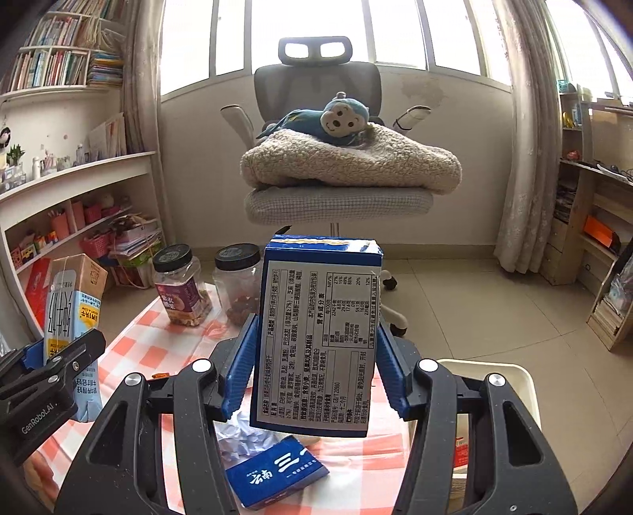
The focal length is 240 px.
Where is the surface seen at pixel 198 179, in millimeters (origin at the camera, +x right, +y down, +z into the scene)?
(-684, -456, 1237)

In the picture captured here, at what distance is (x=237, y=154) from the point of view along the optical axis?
1175 mm

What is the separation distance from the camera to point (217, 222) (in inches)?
52.86

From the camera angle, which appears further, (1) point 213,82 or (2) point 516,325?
(1) point 213,82

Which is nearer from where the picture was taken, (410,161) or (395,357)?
(395,357)

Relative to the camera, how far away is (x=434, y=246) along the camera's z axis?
4.227 ft

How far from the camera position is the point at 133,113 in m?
0.929

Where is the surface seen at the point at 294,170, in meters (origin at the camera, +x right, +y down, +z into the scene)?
(-0.048, -0.190, 0.502)

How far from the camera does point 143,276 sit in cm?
113.1

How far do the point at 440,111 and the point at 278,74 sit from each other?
832 mm

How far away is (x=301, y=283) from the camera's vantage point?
0.367 feet

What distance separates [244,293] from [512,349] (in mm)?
907

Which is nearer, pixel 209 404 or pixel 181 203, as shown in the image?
pixel 209 404

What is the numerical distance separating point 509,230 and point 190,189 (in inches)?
70.78

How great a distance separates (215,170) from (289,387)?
4.450 ft

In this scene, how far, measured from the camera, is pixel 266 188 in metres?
0.559

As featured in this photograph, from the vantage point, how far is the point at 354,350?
0.102 meters

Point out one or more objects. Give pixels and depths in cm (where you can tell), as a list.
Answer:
- white bin (514,376)
- office chair (336,190): 51.6 cm
- dark blue box (276,475)
- blue-and-white snack box (318,340): 10.5 cm
